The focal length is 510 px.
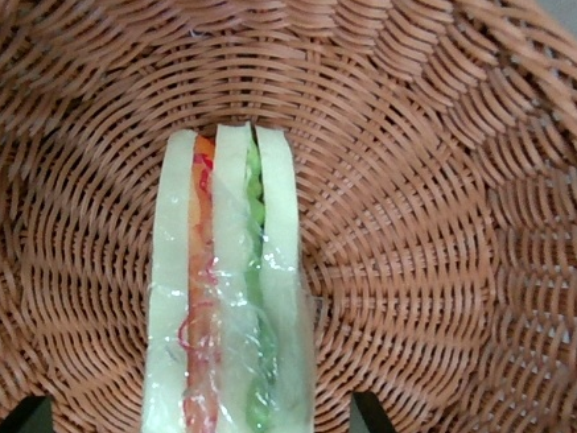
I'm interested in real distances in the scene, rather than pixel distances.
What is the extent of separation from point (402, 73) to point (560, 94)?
0.059m

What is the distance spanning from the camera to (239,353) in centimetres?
14.7

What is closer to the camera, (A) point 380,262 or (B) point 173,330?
(B) point 173,330

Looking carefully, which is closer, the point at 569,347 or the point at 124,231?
the point at 569,347

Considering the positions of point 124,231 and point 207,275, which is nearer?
point 207,275

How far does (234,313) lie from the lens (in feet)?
0.502

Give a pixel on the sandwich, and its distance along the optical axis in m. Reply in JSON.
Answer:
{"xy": [229, 350], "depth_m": 0.147}

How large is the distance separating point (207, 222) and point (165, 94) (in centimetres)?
7.3

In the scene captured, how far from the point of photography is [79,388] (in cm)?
24.2

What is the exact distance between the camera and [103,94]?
21.3 cm

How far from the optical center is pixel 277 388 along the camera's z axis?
147 millimetres

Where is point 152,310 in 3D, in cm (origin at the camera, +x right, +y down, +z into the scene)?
(-4.1, 2.9, 15.3)

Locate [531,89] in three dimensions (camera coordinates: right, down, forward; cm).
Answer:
(7.8, -4.1, 16.9)

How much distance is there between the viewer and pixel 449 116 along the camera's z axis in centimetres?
20.6

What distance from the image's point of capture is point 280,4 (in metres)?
0.191

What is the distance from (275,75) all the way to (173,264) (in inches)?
3.58

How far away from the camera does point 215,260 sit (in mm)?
160

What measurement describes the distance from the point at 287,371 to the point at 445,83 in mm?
118
